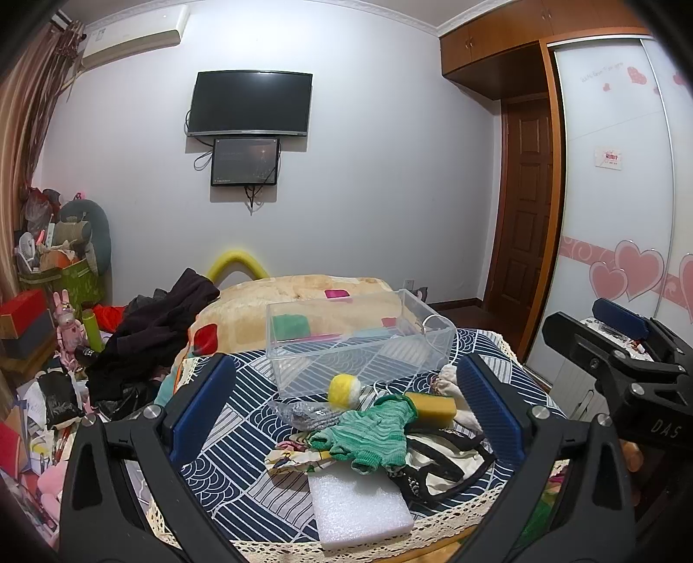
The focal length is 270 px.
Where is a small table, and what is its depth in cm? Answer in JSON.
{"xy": [243, 416], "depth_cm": 28.8}
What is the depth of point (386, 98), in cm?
154.4
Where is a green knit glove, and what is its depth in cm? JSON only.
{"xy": [373, 438], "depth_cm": 20.3}
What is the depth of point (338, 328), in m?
0.474
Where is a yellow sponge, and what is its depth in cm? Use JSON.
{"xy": [433, 405], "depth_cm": 27.5}
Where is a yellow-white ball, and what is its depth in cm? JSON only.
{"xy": [344, 390], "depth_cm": 29.0}
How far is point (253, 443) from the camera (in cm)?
25.2
